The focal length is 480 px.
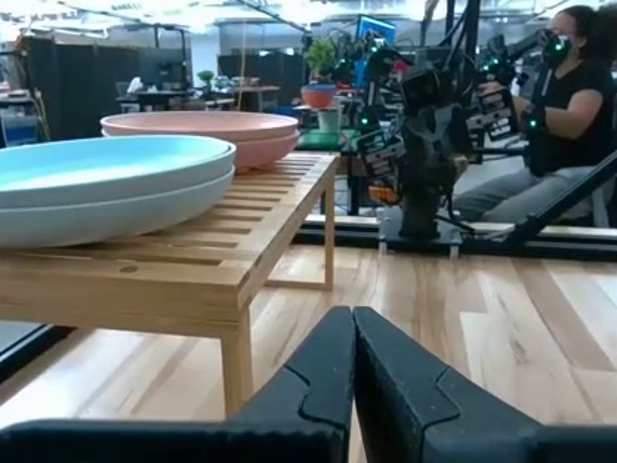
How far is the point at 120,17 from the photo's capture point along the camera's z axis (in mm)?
4559

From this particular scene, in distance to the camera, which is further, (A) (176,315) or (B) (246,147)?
(B) (246,147)

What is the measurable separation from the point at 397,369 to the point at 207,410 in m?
0.353

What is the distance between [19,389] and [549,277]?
24.53 inches

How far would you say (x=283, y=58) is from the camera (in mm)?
4524

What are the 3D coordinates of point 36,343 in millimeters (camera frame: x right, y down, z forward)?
(-267, 111, 467)

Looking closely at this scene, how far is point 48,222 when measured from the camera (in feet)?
0.731

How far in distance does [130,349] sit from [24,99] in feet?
14.012

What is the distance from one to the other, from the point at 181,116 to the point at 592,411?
0.493 metres

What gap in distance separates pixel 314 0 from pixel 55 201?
14.877 feet

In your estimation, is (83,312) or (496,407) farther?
(83,312)

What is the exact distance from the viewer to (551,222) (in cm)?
70.7

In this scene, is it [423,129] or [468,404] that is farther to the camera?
[423,129]

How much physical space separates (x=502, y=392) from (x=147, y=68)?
193.49 inches

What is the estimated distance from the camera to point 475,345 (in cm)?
47.8

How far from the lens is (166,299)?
21.7 centimetres

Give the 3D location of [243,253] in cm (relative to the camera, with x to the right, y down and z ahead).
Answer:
(-3.4, 1.2, 25.0)

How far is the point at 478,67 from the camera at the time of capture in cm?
59.6

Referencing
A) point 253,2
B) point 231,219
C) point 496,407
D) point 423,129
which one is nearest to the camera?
point 496,407

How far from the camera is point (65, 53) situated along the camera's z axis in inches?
178.21

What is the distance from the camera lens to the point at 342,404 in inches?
2.43

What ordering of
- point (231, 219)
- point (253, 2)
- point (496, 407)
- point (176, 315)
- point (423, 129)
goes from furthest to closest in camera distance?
point (253, 2), point (423, 129), point (231, 219), point (176, 315), point (496, 407)

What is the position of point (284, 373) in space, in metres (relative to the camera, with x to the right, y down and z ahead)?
(-0.004, 0.021, 0.071)
